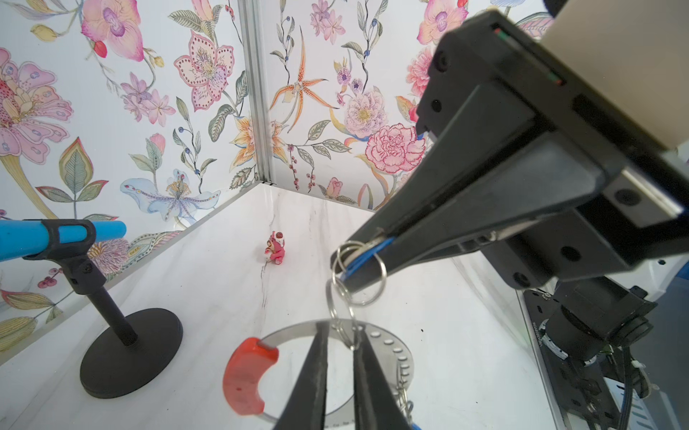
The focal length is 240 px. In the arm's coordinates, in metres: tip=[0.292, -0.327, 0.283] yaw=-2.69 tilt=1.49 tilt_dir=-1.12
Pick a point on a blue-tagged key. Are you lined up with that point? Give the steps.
Blue-tagged key: at (367, 253)
Going straight down, the gripper lands at: (338, 348)
Offset right in the image ≈ 0.008 m
Offset up in the image ≈ 0.004 m
Image right, in the arm's axes = (cos(yaw), sin(yaw)) = (cos(-2.69), sin(-2.69)) = (-0.900, -0.436)
Image up, in the arm's axes = (-sin(yaw), cos(yaw)) = (0.436, -0.900)
Move = offset right · image right + offset up · image up = 0.008 · (-0.900, -0.436) + 0.004 · (0.436, -0.900) = (-0.005, -0.007) m
Goal = tip + move = (0.292, -0.327) + (-0.005, -0.007) = (0.287, -0.334) m
Length of the move = √((-0.005)² + (-0.007)²) = 0.009 m
Lined up (within 0.02 m)? 0.009 < 0.02, so yes
